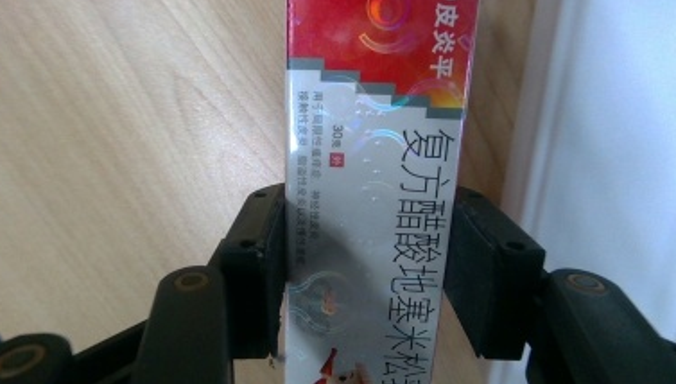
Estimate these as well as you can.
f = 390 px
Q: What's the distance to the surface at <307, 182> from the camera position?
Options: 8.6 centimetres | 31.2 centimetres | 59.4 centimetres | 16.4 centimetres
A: 8.6 centimetres
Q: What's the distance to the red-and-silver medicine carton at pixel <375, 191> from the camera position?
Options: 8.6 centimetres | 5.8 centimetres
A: 8.6 centimetres
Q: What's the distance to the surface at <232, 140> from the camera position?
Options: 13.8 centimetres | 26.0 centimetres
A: 13.8 centimetres
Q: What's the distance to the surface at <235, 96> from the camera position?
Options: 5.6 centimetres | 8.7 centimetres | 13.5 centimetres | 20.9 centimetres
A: 13.5 centimetres
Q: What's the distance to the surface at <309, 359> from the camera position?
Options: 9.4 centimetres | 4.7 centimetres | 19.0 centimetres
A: 9.4 centimetres
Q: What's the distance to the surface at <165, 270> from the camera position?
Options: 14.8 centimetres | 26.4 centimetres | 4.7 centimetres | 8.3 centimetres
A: 14.8 centimetres
